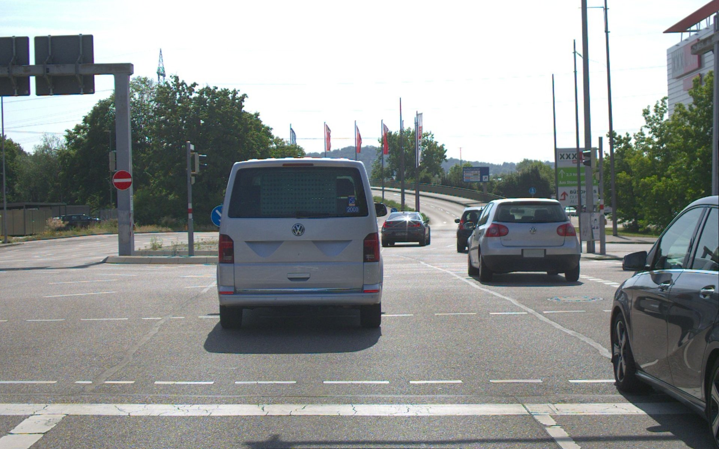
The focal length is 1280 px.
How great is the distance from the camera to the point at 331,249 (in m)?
13.5

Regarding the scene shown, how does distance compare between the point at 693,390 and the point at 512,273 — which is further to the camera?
the point at 512,273

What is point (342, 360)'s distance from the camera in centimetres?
1200

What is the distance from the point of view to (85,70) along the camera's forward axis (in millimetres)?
38746

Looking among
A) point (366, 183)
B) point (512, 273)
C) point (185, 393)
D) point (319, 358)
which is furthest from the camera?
point (512, 273)

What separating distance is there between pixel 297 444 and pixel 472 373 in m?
3.41

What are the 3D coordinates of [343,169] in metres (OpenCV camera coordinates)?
(-0.14, -0.54, 13.61)

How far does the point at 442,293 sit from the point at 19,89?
2346cm

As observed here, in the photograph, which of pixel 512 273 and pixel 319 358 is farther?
pixel 512 273

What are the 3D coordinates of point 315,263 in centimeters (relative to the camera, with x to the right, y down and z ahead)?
(-44, 45, 1348)

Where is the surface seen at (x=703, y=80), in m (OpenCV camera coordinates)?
(16.38, -6.53, 60.60)

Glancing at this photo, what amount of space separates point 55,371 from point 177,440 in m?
3.37

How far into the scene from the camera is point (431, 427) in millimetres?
8488

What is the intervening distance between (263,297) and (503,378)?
139 inches

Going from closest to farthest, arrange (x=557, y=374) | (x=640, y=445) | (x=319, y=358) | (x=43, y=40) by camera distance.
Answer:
1. (x=640, y=445)
2. (x=557, y=374)
3. (x=319, y=358)
4. (x=43, y=40)

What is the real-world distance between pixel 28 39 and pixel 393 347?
96.0 ft

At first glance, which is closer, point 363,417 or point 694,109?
point 363,417

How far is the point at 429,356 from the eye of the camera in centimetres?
1228

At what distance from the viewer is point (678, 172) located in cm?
6114

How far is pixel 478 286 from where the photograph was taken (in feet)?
71.4

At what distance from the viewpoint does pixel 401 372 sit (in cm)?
1104

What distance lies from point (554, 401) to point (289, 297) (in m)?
4.44

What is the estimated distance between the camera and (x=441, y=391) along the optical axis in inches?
399
